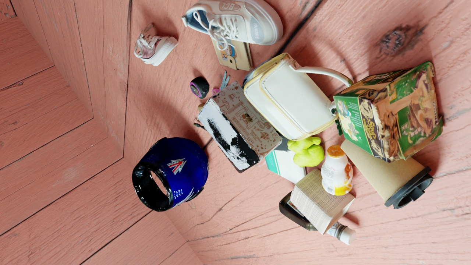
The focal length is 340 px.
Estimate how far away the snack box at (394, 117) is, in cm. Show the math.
Edges: (341, 129), (437, 105)
Actual size ≈ 14.8 cm
Size in the image = √((437 − 341)² + (129 − 105)²) = 99 px
Depth = focal length × actual size / size in the image = 340 × 14.8 / 99 = 50.8 cm
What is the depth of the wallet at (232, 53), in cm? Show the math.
Edges: (211, 39), (250, 69)
Actual size ≈ 11.4 cm
Size in the image = √((250 − 211)² + (69 − 39)²) = 49 px
Depth = focal length × actual size / size in the image = 340 × 11.4 / 49 = 79.1 cm
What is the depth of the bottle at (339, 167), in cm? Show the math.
Edges: (337, 144), (337, 195)
Actual size ≈ 10.4 cm
Size in the image = 195 − 144 = 51 px
Depth = focal length × actual size / size in the image = 340 × 10.4 / 51 = 69.3 cm
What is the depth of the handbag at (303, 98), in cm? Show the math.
Edges: (245, 77), (337, 118)
Actual size ≈ 18.6 cm
Size in the image = √((337 − 245)² + (118 − 77)²) = 101 px
Depth = focal length × actual size / size in the image = 340 × 18.6 / 101 = 62.6 cm
